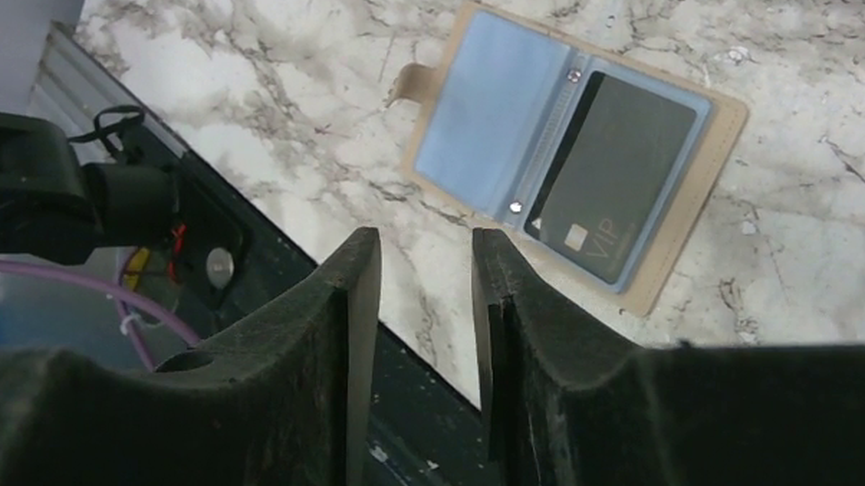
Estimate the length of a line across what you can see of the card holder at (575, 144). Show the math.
Actual size ≈ 16.8 cm
Opposite edges: (406, 67), (698, 213)
Size in the image = √((698 - 406)² + (213 - 67)²) = 326 px
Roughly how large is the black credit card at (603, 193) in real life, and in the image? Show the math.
Actual size ≈ 8.6 cm
Opposite edges: (573, 263), (649, 92)
Size in the image = √((649 - 573)² + (263 - 92)²) = 187 px
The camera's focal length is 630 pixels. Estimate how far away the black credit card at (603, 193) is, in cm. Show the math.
Distance from the camera = focal length × actual size / size in the image = 630 × 8.6 / 187 = 29.0 cm
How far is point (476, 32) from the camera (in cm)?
32.4
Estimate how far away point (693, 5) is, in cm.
27.6
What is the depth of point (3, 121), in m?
0.39
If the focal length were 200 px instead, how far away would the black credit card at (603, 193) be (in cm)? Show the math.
Distance from the camera = focal length × actual size / size in the image = 200 × 8.6 / 187 = 9.2 cm
